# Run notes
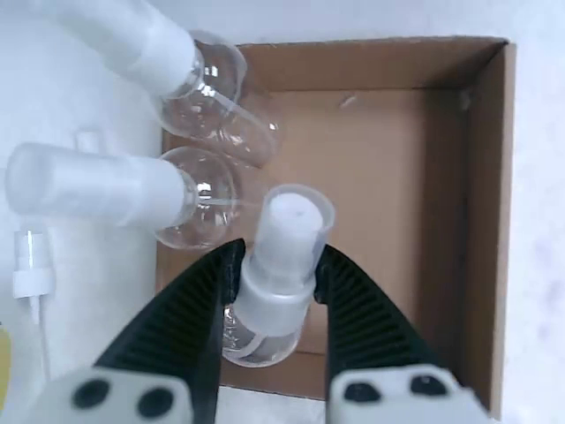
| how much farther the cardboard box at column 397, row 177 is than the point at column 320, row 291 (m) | 0.097 |
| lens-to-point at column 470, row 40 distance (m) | 0.173 |
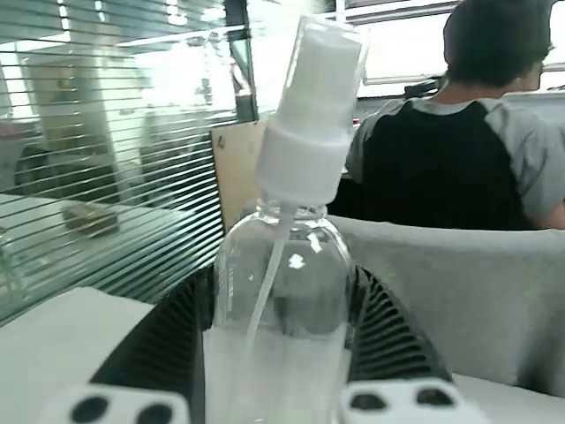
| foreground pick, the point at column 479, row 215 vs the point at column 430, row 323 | point at column 430, row 323 |
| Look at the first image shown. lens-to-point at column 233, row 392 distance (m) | 0.238 |
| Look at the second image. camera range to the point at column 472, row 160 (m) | 0.731 |
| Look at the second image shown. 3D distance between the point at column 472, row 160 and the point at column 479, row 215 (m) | 0.106 |
